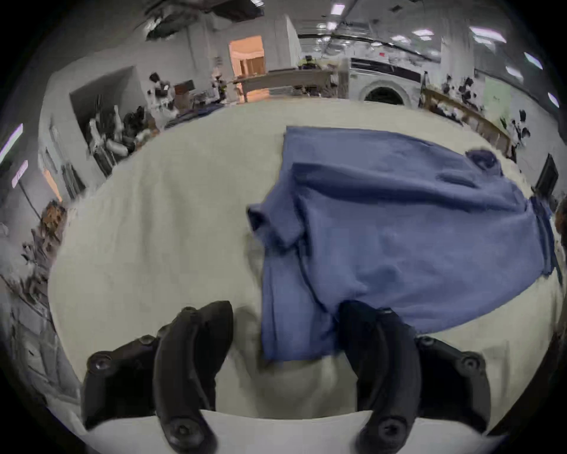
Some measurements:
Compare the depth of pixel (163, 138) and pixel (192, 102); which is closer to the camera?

pixel (163, 138)

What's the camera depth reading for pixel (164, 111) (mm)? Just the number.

2144

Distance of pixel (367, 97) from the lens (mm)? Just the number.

879

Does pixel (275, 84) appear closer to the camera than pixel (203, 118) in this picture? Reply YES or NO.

NO

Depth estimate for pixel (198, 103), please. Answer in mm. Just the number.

2637

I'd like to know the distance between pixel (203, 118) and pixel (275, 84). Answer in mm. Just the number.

876

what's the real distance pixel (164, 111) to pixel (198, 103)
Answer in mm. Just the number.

793

